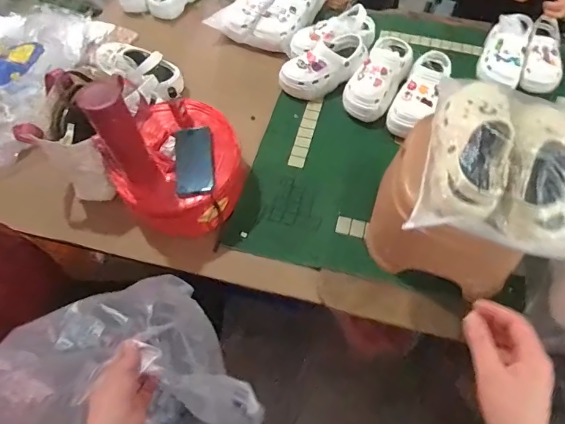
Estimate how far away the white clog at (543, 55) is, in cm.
120.4
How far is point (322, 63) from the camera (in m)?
1.115
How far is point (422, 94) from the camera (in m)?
1.054
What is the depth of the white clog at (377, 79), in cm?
113.0
